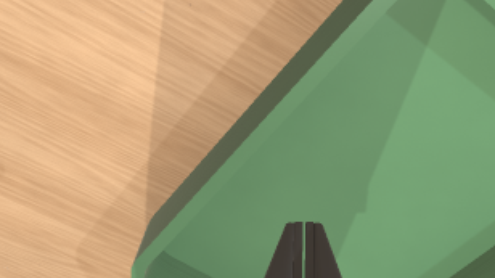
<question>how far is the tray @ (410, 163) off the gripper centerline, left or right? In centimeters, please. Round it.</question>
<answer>Roughly 5 cm right for the tray @ (410, 163).</answer>
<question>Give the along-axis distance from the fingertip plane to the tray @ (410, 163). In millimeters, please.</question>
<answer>Around 100 mm to go.</answer>
